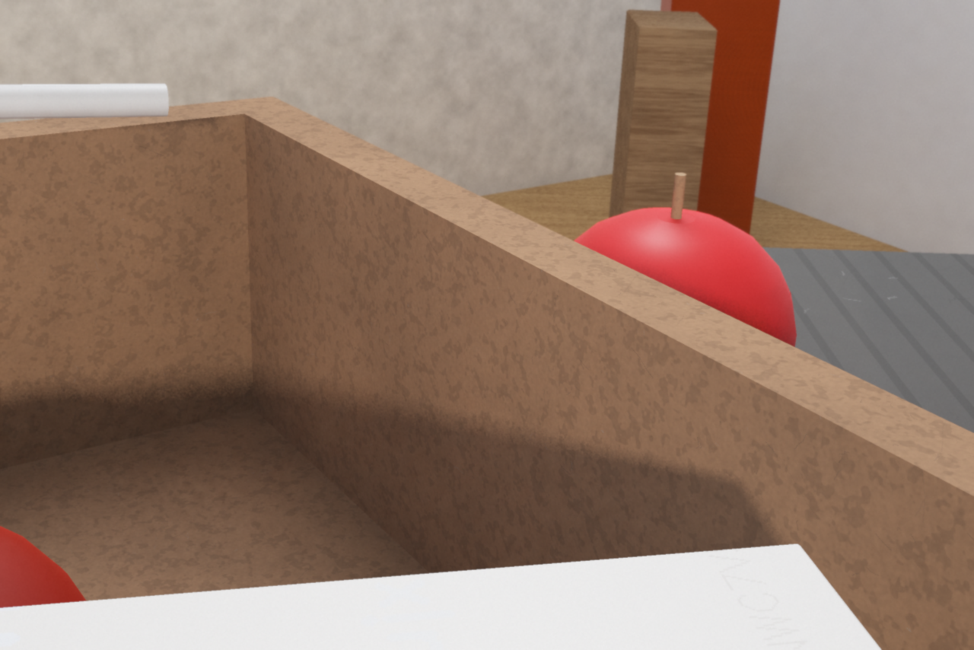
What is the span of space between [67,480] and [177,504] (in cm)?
2.6

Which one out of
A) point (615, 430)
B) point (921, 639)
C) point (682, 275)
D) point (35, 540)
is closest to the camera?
point (921, 639)

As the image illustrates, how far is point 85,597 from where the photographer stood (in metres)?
0.23

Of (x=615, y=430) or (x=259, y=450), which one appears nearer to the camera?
(x=615, y=430)

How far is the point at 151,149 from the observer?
0.27 m

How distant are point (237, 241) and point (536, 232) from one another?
100 millimetres

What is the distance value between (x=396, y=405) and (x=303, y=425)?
0.151 feet

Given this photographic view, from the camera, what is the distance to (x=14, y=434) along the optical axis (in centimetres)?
27.3

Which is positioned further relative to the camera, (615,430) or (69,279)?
(69,279)

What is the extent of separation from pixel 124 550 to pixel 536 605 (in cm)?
14.8

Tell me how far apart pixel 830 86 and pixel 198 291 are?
3.38 m

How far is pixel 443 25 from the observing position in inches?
132.38

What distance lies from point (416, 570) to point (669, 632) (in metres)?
0.13

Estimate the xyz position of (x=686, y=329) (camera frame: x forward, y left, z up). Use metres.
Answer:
(0.175, -0.028, -0.001)

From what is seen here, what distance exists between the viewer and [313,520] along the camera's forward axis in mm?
260

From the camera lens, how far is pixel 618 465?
0.616ft

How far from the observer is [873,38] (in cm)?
330.6

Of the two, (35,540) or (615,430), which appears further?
(35,540)

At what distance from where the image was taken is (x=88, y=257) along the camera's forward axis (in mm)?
268

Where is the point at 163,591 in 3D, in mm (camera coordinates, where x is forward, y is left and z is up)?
(235, 60, -49)

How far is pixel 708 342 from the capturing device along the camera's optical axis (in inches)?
6.74

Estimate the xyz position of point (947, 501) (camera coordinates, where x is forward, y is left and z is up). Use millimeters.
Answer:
(139, -51, -19)

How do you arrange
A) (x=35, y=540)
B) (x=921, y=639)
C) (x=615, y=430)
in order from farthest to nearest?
(x=35, y=540), (x=615, y=430), (x=921, y=639)
